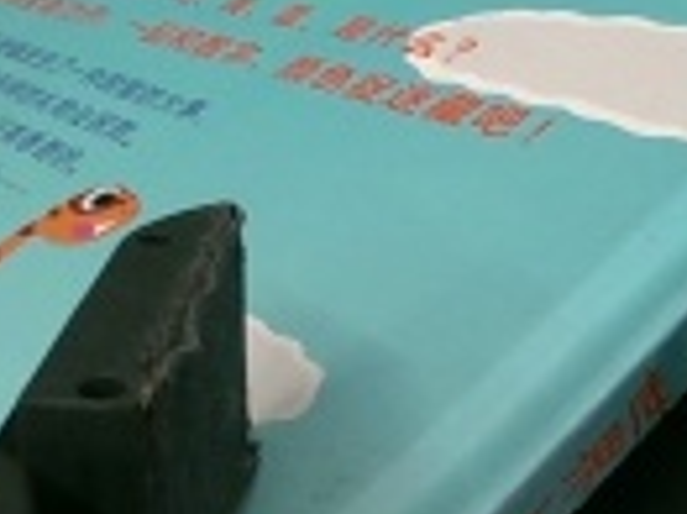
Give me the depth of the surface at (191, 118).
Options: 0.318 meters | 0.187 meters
0.187 meters
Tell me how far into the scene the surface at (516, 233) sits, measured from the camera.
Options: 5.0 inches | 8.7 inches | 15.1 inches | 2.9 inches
5.0 inches
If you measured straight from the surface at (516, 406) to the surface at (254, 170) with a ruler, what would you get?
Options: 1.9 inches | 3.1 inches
3.1 inches
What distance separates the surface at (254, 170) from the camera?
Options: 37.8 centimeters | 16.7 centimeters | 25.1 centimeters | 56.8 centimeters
16.7 centimeters
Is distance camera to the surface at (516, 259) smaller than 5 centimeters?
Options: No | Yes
No
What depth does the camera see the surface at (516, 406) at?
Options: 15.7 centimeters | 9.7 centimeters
9.7 centimeters
